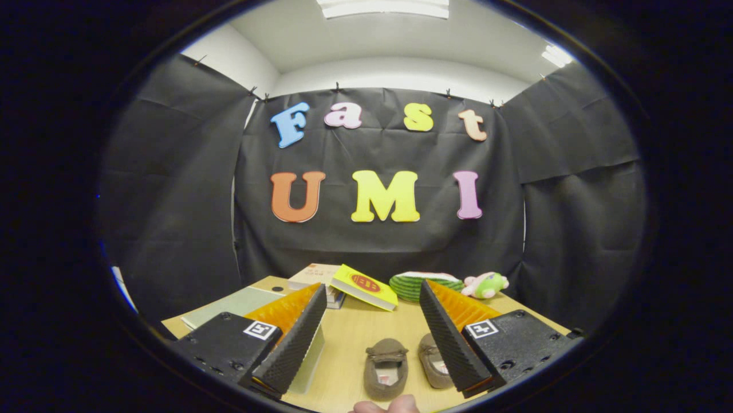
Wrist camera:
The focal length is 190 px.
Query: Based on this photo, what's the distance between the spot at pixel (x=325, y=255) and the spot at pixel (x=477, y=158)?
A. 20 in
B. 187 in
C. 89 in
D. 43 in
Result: D
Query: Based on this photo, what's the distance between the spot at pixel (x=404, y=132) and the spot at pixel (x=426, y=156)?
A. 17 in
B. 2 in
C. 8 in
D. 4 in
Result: C
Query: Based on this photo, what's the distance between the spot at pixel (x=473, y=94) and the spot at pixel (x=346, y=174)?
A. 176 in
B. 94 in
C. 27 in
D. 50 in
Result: D
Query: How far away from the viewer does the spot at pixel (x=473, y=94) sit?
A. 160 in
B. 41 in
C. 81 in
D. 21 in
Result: B
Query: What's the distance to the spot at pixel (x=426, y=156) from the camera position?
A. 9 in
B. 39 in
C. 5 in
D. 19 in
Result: B
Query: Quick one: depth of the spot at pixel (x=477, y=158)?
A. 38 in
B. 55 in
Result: A
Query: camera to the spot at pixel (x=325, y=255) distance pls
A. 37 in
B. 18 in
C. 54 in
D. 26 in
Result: A
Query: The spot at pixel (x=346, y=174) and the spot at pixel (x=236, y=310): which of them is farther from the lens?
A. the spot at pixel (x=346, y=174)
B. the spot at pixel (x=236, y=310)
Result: A
